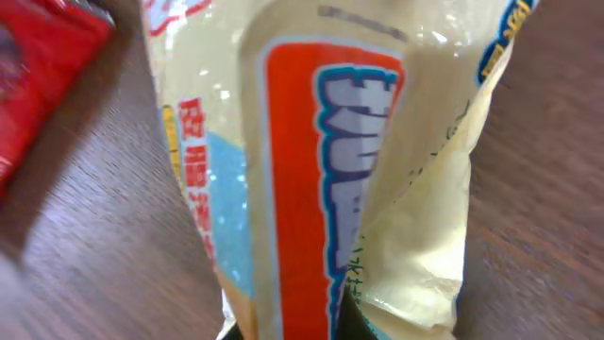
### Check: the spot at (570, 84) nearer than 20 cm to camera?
yes

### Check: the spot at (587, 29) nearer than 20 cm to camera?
yes

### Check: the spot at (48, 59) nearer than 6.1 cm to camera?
no

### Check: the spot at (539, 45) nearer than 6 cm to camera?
no

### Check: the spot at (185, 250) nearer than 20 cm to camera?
yes

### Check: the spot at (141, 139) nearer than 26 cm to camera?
yes

